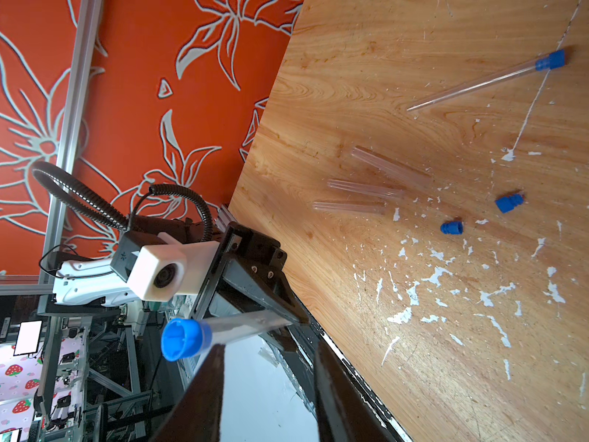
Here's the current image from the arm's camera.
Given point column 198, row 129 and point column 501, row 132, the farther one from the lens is point column 198, row 129.
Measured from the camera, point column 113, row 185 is 59.6 centimeters away.
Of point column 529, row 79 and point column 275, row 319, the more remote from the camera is point column 529, row 79.
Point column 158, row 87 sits 56.8 centimeters from the camera.
